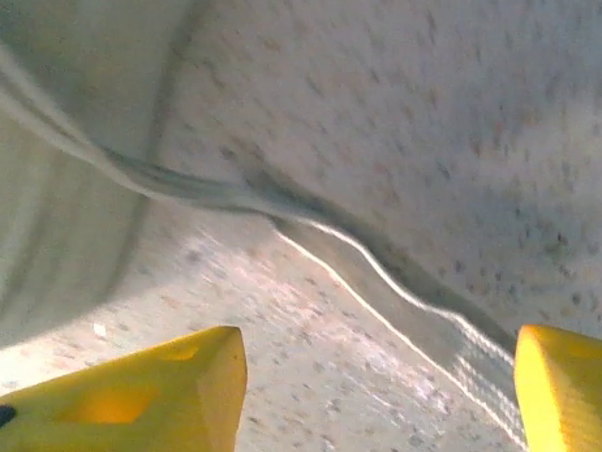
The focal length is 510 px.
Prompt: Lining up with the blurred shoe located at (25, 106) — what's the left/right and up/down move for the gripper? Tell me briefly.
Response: Needs 0.07 meters left and 0.04 meters up to point at the blurred shoe located at (25, 106).

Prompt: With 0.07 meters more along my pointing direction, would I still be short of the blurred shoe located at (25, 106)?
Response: No

